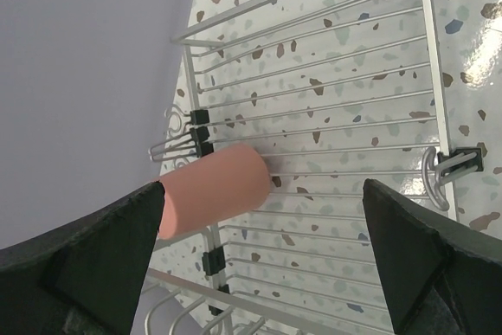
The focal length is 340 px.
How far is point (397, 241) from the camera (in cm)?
10.6
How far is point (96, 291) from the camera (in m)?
0.092
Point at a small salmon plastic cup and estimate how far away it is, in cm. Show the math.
Position in the image: (212, 192)
Edges: (196, 160), (219, 221)
Size in the image = √((219 - 196)² + (221 - 160)²) = 65 px
Physical size ≈ 7.0 cm
Depth = focal length × physical size / size in the image = 340 × 7.0 / 65 = 36.6 cm
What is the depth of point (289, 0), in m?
0.415
